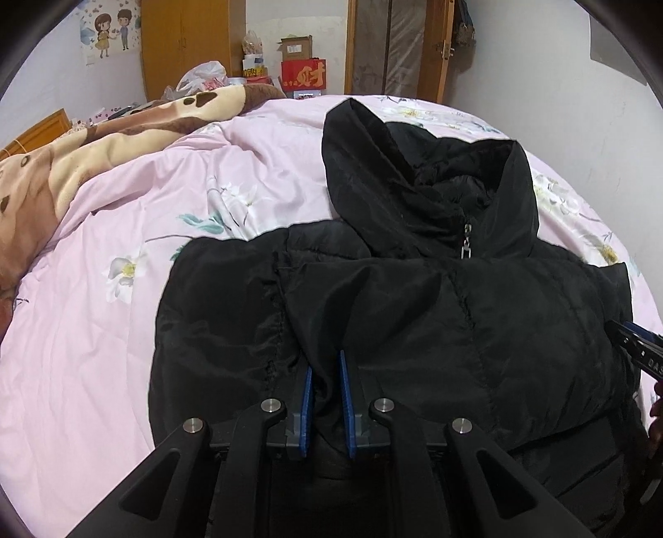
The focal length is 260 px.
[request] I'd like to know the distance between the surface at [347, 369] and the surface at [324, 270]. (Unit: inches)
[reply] 2.6 inches
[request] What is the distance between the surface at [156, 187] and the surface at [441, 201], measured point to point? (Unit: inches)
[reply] 18.0 inches
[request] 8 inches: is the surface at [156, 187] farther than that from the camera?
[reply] Yes
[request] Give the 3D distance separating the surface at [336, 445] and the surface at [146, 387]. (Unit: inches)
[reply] 6.5 inches
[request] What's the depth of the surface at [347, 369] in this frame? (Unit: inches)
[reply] 3.8 inches
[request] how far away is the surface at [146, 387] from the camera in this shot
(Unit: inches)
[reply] 6.2 inches
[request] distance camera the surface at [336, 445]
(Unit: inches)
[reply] 3.8 inches
